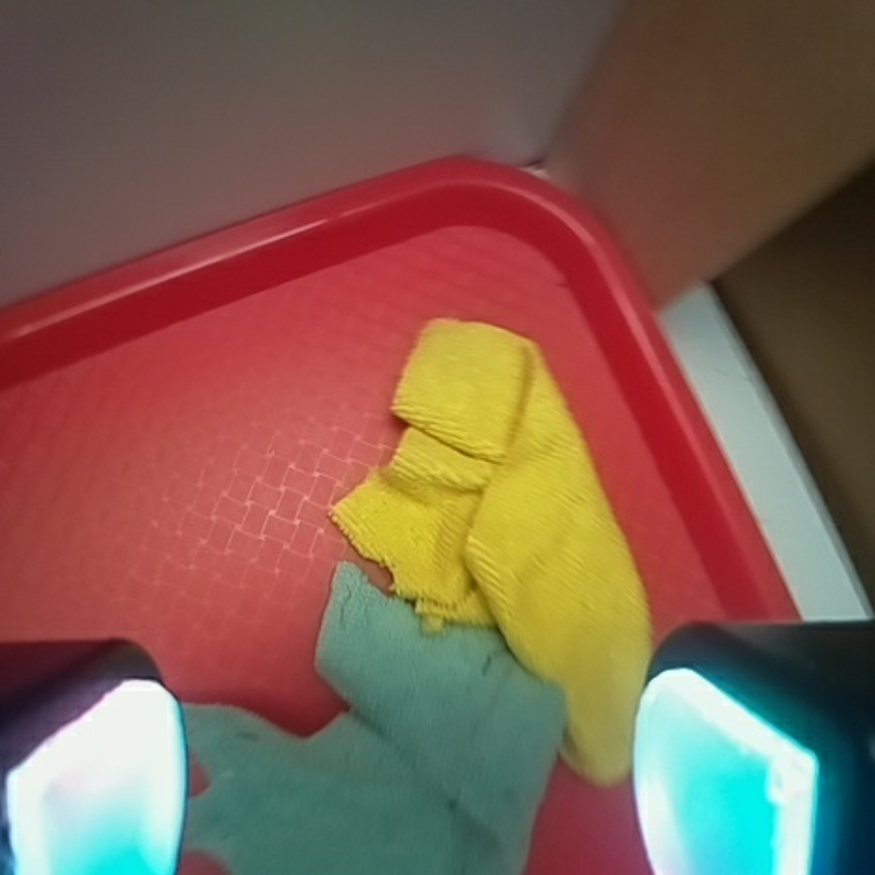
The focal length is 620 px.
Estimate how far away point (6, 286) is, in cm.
17.6
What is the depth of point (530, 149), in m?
0.22
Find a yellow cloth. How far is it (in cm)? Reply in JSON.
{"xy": [487, 517], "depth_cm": 17.2}
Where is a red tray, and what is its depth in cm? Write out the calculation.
Position in the image: (119, 455)
Edges: (221, 232), (334, 712)
Apparent span = √((334 - 221)² + (712 - 232)²) = 493 px
Real span ≈ 15.4 cm
Distance = focal length × real span / apparent span = 620 × 15.4 / 493 = 19.4 cm
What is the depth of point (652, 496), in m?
0.22
